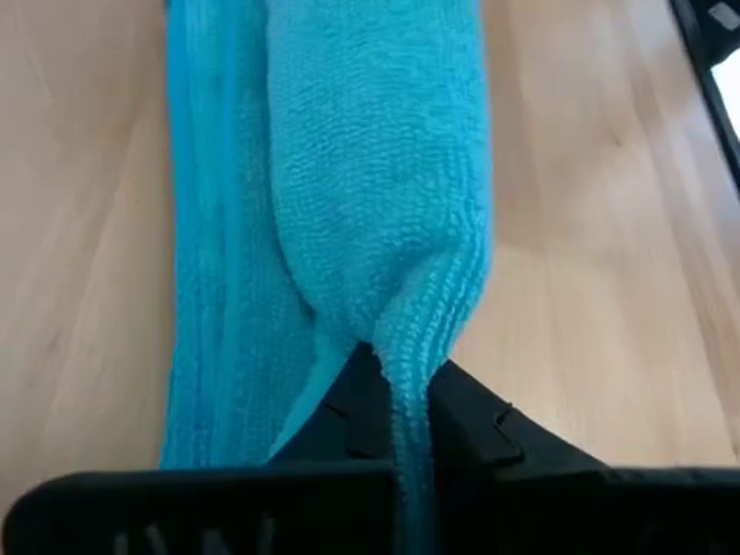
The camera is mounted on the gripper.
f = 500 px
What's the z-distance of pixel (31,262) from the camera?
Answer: approx. 3.7 in
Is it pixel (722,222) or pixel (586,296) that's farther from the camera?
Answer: pixel (722,222)
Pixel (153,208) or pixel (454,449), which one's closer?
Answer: pixel (454,449)
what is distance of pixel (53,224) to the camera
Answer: approx. 3.9 in
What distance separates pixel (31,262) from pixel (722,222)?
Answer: approx. 13.2 in
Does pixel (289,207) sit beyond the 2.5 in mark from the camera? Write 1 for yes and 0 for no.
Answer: 1
